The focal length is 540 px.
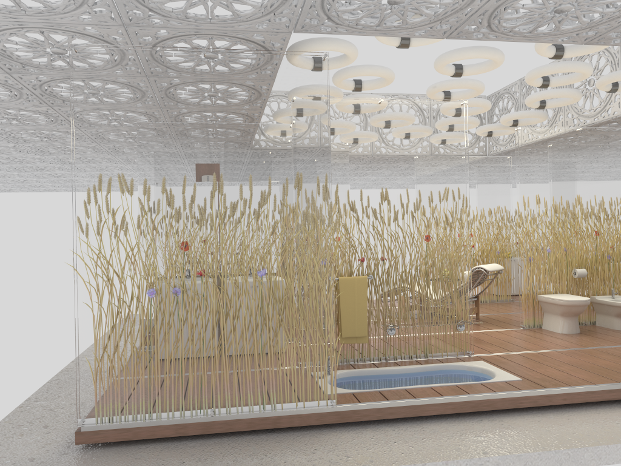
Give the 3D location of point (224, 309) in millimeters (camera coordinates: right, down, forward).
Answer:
(-608, 539, 3810)

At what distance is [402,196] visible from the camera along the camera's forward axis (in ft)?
17.5

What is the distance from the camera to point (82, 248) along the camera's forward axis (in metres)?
3.66

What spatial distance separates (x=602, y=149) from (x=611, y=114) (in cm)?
74

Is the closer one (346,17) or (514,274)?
(346,17)

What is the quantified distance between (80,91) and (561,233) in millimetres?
5965

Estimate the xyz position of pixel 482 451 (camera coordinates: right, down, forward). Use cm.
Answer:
(112, 142, 350)

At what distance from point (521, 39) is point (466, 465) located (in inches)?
127

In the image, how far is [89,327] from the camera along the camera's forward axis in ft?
12.0

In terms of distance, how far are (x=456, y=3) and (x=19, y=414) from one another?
465cm

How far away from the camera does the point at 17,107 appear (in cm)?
607

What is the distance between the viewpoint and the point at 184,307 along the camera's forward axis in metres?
3.76

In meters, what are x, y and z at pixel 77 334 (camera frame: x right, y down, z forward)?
(-1.58, 0.68, 3.64)

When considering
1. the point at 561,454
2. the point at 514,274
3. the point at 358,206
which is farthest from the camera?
the point at 514,274

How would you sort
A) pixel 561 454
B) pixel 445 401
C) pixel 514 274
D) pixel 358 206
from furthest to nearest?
pixel 514 274
pixel 358 206
pixel 445 401
pixel 561 454

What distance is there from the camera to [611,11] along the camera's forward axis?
12.4 ft

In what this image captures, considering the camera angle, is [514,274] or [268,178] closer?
[268,178]

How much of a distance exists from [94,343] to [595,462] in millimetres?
3432

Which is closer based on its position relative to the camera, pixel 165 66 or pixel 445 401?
pixel 165 66

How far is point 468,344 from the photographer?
545 cm

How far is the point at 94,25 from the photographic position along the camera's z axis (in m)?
3.83

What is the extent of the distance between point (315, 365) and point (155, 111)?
213 centimetres

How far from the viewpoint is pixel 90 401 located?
3652mm
